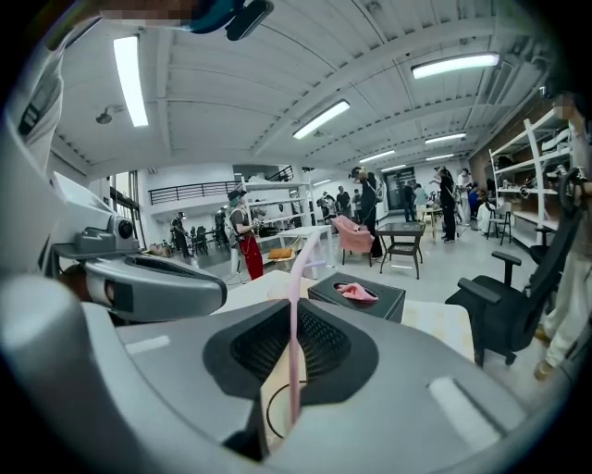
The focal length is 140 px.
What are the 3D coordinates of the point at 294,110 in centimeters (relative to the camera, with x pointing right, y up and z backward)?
(-1.1, 208.9, -192.9)

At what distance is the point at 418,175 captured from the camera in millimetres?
3906

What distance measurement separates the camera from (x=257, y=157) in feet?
11.708

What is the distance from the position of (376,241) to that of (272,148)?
3473 mm

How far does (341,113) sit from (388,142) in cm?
250.8

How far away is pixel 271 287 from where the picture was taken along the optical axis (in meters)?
0.603

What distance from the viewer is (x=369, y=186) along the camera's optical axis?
218.1 cm

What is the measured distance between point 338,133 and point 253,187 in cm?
261.3

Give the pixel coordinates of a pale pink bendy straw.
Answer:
(293, 352)

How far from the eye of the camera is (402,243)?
1864mm

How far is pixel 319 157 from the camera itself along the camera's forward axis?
4649 millimetres

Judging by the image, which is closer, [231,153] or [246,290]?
[246,290]

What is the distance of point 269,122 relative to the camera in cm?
232.9

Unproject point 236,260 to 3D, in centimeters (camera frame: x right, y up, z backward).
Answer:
(-89.1, -40.1, -201.7)

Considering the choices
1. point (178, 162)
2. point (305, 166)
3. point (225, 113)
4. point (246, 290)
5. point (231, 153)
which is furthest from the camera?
point (305, 166)

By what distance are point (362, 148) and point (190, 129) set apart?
491.7cm

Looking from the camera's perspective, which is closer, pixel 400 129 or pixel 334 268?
pixel 334 268

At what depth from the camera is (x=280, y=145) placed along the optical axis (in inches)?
136.31
